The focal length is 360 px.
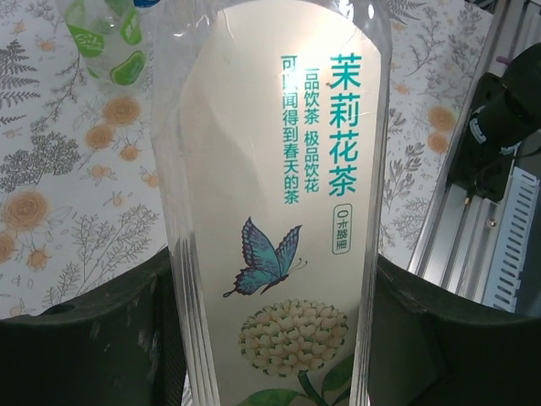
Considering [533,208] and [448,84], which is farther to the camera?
[448,84]

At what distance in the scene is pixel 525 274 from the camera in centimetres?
41.5

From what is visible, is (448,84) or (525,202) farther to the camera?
(448,84)

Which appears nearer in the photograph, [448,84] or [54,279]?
[54,279]

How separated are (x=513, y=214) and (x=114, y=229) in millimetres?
468

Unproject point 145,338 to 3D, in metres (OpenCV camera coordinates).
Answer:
(-0.027, 0.030, 0.078)

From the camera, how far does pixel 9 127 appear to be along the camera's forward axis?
38.5cm

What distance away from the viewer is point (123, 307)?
0.069m

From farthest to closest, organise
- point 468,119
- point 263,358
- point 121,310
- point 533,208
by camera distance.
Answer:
1. point 468,119
2. point 533,208
3. point 263,358
4. point 121,310

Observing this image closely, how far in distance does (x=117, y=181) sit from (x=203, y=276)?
334mm

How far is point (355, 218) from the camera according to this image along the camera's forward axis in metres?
0.086

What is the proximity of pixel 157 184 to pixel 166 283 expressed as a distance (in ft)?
1.016

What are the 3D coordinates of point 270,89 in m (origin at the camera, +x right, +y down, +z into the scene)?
(0.000, -0.023, 0.071)

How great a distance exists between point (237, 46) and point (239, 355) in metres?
0.074

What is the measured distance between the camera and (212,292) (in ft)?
0.283

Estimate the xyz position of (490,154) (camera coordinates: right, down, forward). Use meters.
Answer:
(0.282, -0.063, 0.454)

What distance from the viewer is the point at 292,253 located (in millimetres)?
84

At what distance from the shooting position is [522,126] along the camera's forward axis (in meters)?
0.415

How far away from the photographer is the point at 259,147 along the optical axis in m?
0.075

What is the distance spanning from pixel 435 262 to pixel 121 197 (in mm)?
352

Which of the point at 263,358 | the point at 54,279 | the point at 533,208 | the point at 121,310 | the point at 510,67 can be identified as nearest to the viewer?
the point at 121,310

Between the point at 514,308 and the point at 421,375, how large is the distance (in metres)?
0.419

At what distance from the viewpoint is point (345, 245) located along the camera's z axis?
0.087 meters
